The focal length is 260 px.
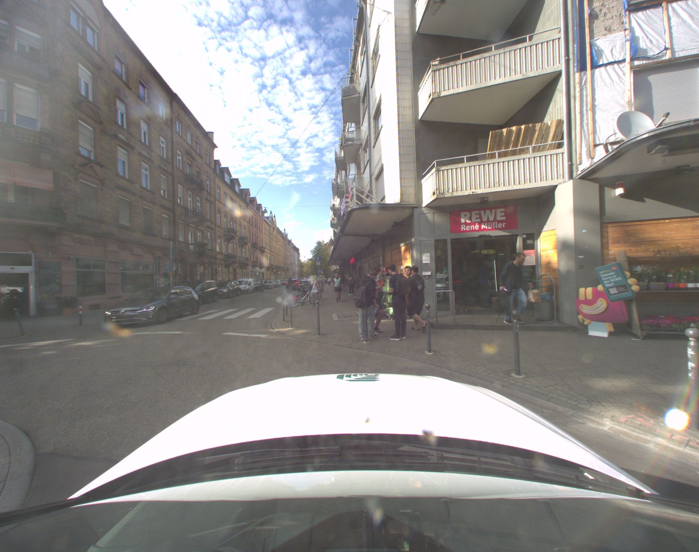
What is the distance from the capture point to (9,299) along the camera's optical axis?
566 inches

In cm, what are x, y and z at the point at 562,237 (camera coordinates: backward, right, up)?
(-629, 501, 87)

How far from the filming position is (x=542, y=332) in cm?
600

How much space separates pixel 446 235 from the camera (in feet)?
26.0

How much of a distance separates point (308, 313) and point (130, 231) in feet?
52.5

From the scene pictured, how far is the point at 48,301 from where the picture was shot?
12.7 m

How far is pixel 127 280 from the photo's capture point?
70.7 feet

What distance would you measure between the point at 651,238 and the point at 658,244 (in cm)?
18

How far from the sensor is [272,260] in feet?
234

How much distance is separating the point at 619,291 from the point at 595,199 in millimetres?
2063

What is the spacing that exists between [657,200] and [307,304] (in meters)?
14.2

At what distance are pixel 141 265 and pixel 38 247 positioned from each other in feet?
37.4

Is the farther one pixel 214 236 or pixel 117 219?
pixel 214 236

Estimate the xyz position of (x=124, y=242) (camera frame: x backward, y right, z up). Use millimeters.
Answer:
(-17872, -15734, 2127)

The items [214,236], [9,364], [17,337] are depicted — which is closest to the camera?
[9,364]

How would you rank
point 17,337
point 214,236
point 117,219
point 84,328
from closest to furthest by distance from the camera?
point 17,337 < point 84,328 < point 117,219 < point 214,236

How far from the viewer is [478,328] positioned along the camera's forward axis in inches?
260

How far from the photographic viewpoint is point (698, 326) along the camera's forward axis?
5028 mm

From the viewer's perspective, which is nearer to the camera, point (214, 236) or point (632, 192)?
point (632, 192)

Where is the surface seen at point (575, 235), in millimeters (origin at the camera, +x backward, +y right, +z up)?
(-6031, 5101, 890)

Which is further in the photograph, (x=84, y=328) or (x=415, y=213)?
(x=84, y=328)

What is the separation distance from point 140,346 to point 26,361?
6.03 feet

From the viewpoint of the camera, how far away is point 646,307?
5.69m
